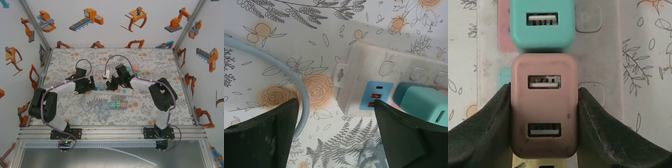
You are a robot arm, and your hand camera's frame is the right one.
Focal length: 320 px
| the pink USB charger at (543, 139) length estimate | 1.5 inches |
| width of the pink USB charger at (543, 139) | 1.0 inches |
